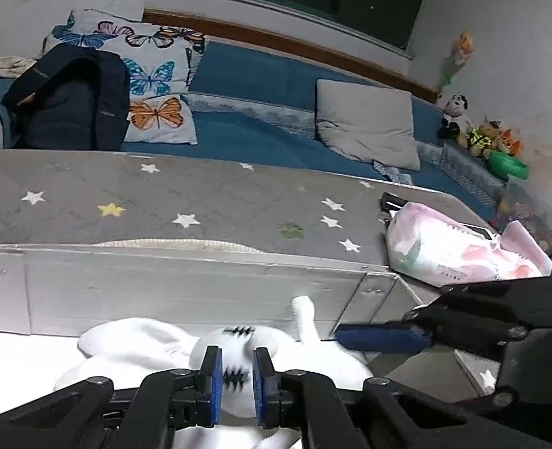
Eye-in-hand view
Q1. Which of the spot at x=380, y=220 or the point seen at x=235, y=349 is the shorter distance from the camera?
A1. point seen at x=235, y=349

Q2. In three-dimensional space, how far apart are the white open box seen at x=183, y=283 and the point seen at x=235, y=349? Report lengths in millimeters. Just the number.
A2. 69

Q3. Estimate depth: the spot at x=473, y=306. Report lengths in millimeters. Just the number.
A3. 180

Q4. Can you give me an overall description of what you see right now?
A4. My dark gripper is over an open white box holding soft white items, on a grey table. A pink and white plastic pack lies on the table to the right. Behind the table is a blue sofa with cushions, a dark bag and some soft toys.

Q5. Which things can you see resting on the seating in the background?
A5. Cushions, a dark bag and soft toys

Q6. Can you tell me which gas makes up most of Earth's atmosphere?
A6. Nitrogen

Q7. Determine whether the pink-and-white plastic pack seen at x=465, y=252 is positioned farther from the camera than the white open box seen at x=183, y=283.
A7. Yes.

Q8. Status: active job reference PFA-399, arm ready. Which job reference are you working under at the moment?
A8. My active job reference is PFA-399.

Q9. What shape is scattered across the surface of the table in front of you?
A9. Stars

